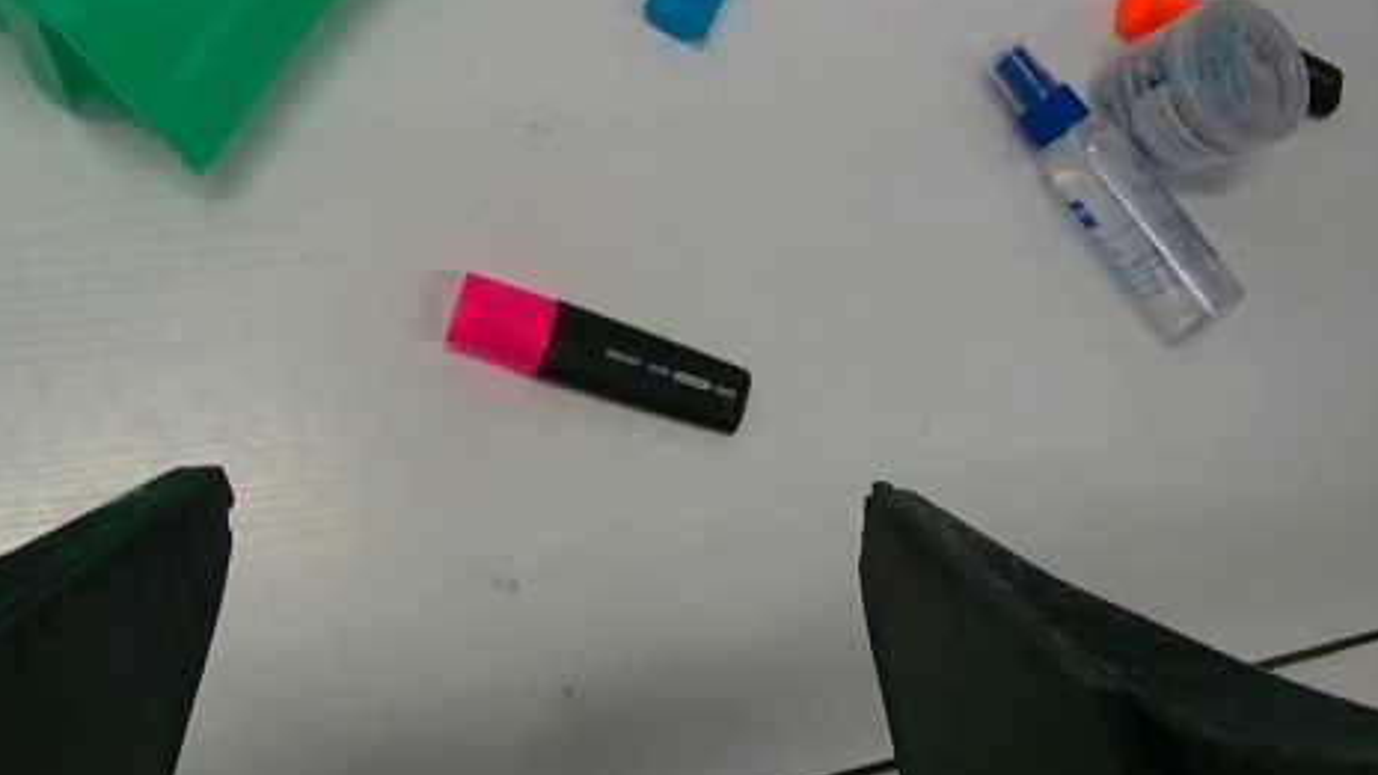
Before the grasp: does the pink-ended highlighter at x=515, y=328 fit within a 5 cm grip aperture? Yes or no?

Yes.

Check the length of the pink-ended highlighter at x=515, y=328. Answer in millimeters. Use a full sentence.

Tip to tip, the pink-ended highlighter at x=515, y=328 measures about 103 mm.

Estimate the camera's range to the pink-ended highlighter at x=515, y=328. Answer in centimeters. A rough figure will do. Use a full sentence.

The camera sees the pink-ended highlighter at x=515, y=328 at a depth of 38 cm.

